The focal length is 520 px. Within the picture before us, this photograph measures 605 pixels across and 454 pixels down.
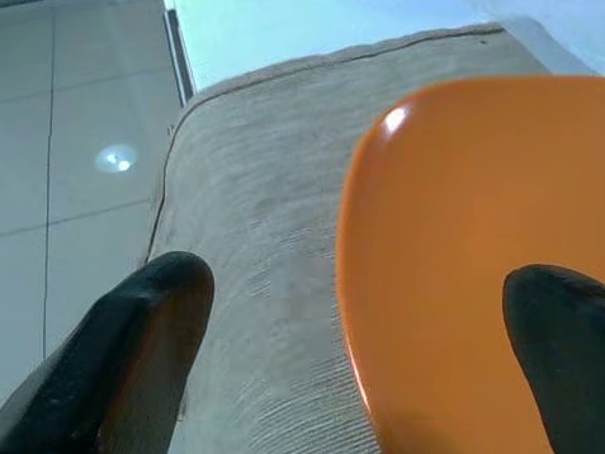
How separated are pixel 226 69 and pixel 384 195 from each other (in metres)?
0.136

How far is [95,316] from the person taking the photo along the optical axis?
0.072 meters

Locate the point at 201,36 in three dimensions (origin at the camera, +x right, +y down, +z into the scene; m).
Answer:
(-0.057, -0.108, 0.293)

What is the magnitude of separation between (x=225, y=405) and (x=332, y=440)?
49 millimetres

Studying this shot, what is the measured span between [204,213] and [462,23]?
0.610 ft

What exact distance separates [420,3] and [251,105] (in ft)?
0.445

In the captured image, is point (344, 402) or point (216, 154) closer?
point (344, 402)

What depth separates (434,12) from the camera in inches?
11.74

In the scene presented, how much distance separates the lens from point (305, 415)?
0.148 meters

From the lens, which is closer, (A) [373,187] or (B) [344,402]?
(B) [344,402]

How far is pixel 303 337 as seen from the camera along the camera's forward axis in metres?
0.163

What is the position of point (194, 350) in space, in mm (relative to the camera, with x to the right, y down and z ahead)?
(-21, 24, 98)

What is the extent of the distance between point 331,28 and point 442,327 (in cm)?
19.9

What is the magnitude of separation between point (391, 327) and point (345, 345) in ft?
0.050

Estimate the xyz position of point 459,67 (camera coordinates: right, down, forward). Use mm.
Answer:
(78, -78, 253)

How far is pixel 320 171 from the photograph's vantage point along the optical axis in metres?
0.211

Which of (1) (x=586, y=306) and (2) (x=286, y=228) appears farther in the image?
(2) (x=286, y=228)

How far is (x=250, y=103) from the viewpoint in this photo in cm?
24.4

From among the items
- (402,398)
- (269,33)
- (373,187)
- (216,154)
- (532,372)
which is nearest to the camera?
(532,372)

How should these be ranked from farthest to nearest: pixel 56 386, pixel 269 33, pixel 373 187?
pixel 269 33, pixel 373 187, pixel 56 386

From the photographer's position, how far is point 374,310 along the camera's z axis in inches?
6.15

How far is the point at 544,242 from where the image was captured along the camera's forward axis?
178mm

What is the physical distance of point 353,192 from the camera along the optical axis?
18.3cm
